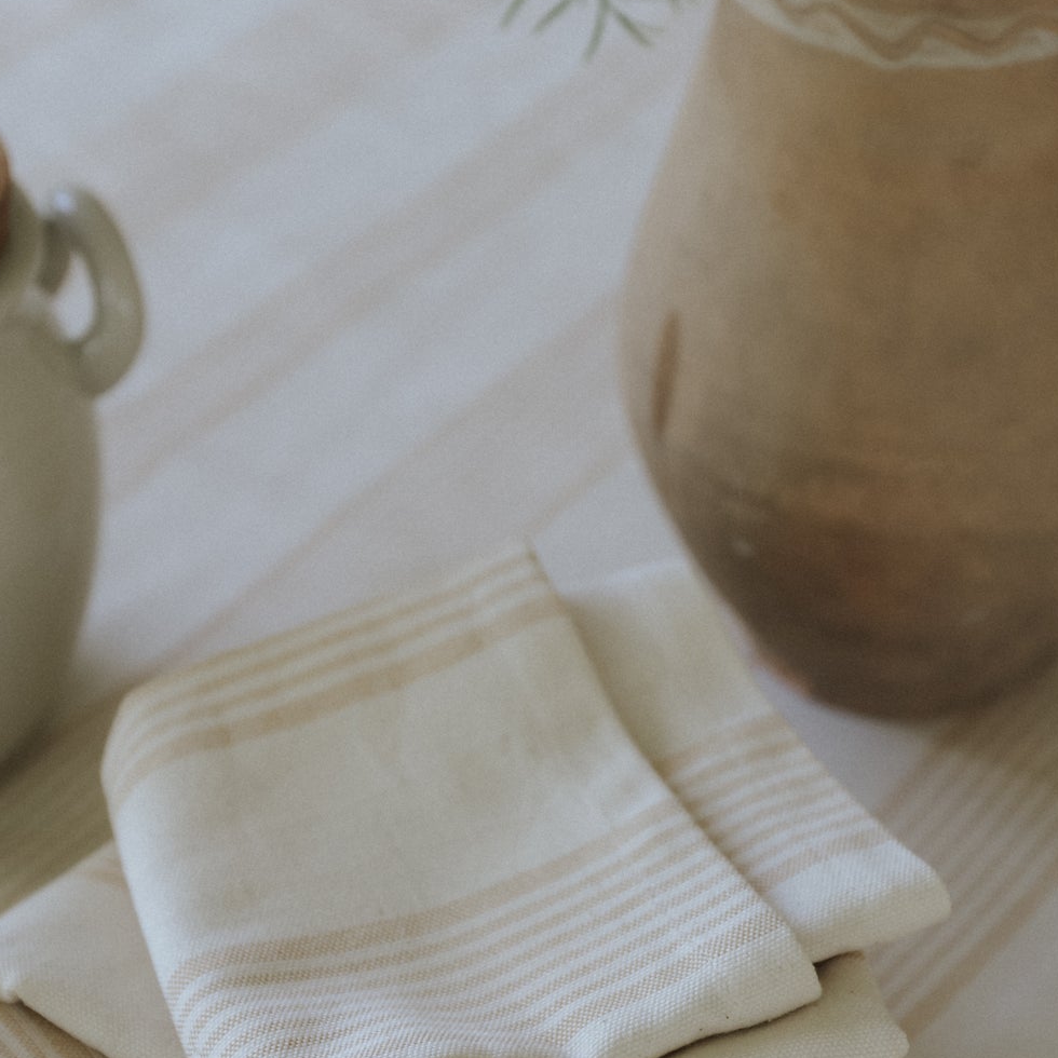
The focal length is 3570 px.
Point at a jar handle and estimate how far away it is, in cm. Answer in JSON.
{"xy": [109, 283], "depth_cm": 90.7}
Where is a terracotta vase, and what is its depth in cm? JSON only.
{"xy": [925, 266], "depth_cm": 86.5}
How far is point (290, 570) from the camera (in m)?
1.02
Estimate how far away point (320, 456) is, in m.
1.06
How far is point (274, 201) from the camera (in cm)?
117.2
